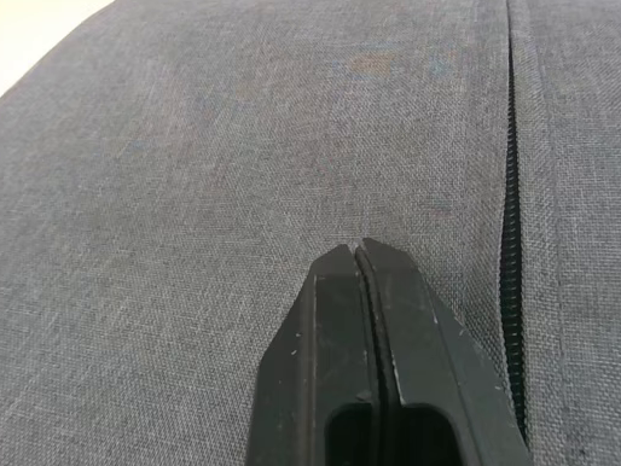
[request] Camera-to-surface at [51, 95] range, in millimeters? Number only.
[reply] 162
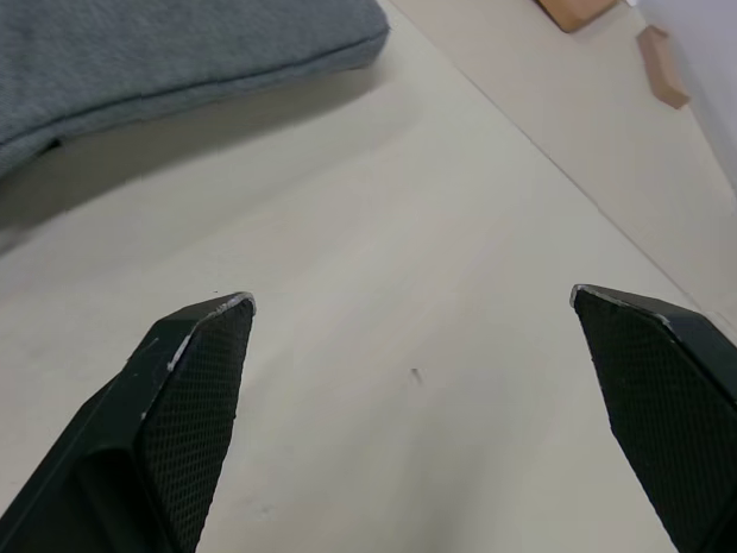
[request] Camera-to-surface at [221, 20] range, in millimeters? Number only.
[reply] 175
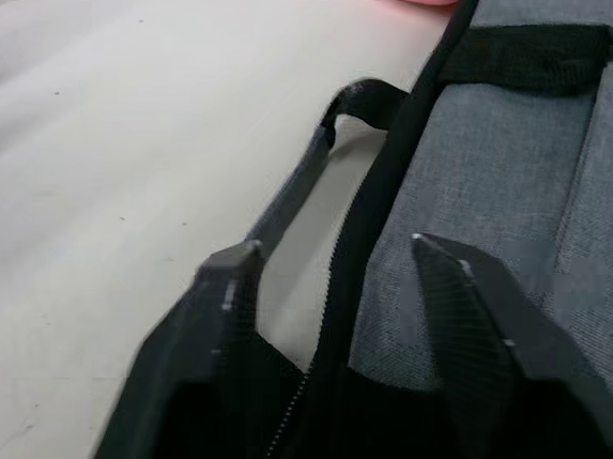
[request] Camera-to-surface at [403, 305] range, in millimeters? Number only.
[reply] 102
